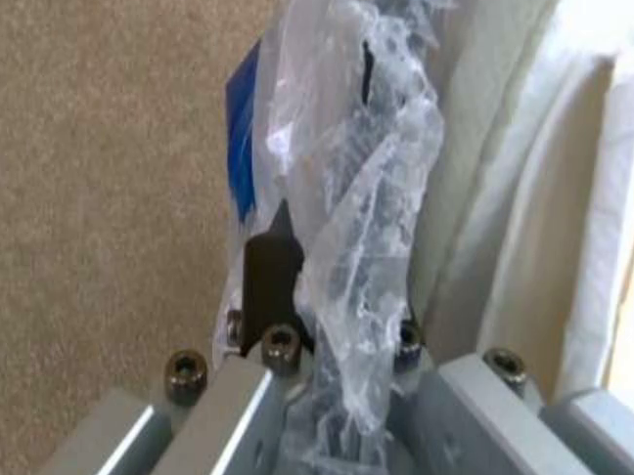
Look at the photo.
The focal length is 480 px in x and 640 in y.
> What's farther from the viewpoint: the surface at column 633, row 456 or the surface at column 5, row 434?
Options: the surface at column 5, row 434 | the surface at column 633, row 456
the surface at column 5, row 434
> What's farther from the viewpoint: the surface at column 37, row 273 or the surface at column 137, row 132?
Options: the surface at column 137, row 132 | the surface at column 37, row 273
the surface at column 137, row 132
> How far into the scene is the surface at column 54, row 300, counting from the camera?
Options: 41.9 centimetres | 199.5 centimetres | 91.5 centimetres | 435.0 centimetres
41.9 centimetres
> distance camera the surface at column 101, row 250
Options: 45.5 centimetres | 26.9 centimetres
45.5 centimetres
> Between the surface at column 37, row 273 and the surface at column 633, row 456, what's the distance?
Options: 171.5 centimetres | 46.1 centimetres | 88.9 centimetres | 23.9 centimetres
46.1 centimetres
> The surface at column 123, row 270 is how far from the camera?
Options: 46.2 centimetres | 28.0 centimetres | 76.0 centimetres | 17.0 centimetres
46.2 centimetres
